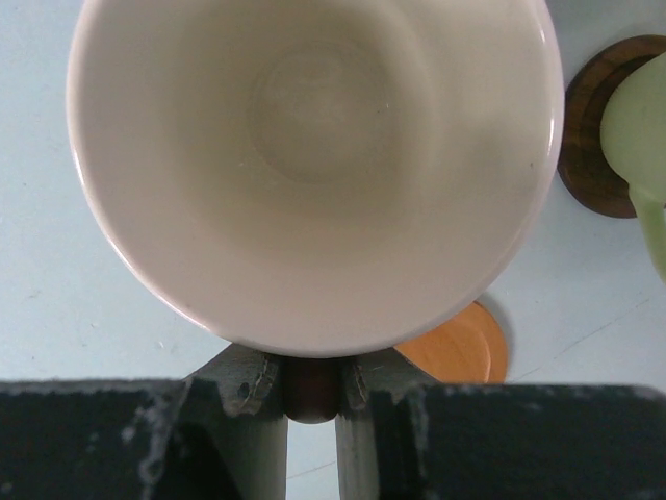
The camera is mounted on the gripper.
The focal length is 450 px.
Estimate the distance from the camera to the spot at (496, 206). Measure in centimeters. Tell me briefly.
The spot at (496, 206) sits 8.8 cm from the camera.
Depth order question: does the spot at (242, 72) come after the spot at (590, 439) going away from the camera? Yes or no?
Yes
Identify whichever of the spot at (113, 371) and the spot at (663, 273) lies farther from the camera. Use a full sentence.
When the spot at (113, 371) and the spot at (663, 273) are compared by camera distance, the farther is the spot at (113, 371).
